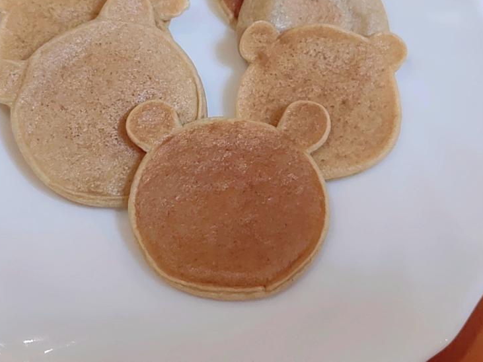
### Guess how far the pale beige bear pancake at (94, 98) is from the lens.
1: 326 mm
2: 105 mm
3: 575 mm
4: 185 mm
1

### The spot at pixel (123, 220) is how far from the camera?
1: 2141 mm
2: 1141 mm
3: 608 mm
4: 324 mm
4

### What distance separates the spot at pixel (12, 202) from the camera?
1: 469 mm
2: 323 mm
2

### Calculate the distance from the spot at pixel (12, 202) to the pale beige bear pancake at (94, 98).
1: 25 mm
2: 103 mm
3: 51 mm
4: 12 mm
3

### Tell me the distance from the viewpoint to the spot at pixel (224, 248).
1: 308 mm
2: 631 mm
3: 1289 mm
1

### Depth reading at the spot at pixel (260, 195)?
1: 314 mm
2: 178 mm
1

